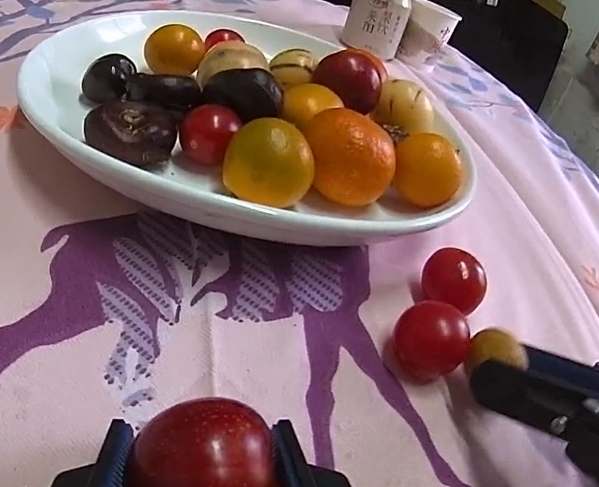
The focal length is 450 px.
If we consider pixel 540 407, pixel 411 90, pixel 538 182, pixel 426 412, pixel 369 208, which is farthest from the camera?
pixel 538 182

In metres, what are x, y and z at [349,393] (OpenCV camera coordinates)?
(0.019, 0.051, 0.152)

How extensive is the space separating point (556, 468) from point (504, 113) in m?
0.414

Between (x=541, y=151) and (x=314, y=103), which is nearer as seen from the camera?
(x=314, y=103)

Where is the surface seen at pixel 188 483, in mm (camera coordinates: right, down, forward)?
(-22, 50, 83)

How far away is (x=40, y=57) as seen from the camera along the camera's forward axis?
0.669 feet

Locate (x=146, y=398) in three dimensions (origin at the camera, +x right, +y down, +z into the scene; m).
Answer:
(-0.046, 0.047, 0.126)

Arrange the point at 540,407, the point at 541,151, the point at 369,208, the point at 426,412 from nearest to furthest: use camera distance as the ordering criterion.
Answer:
the point at 540,407 < the point at 426,412 < the point at 369,208 < the point at 541,151

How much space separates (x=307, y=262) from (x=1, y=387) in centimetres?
12.9

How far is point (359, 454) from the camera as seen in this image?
136 mm

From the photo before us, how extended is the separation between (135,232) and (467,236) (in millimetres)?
186

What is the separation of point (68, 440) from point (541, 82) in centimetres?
178.2

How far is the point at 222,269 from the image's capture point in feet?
0.574

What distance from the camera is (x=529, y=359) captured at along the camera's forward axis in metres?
0.161

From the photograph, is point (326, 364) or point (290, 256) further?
point (290, 256)

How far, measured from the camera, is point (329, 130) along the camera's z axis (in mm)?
193

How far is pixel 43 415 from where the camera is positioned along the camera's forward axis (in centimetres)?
10.9

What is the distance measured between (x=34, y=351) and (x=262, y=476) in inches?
3.34

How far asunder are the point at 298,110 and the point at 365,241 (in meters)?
0.087

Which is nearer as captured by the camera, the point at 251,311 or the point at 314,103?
the point at 251,311

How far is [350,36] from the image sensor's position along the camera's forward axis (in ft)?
1.582

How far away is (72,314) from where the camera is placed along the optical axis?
13.8 cm

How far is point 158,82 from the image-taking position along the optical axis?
0.207m
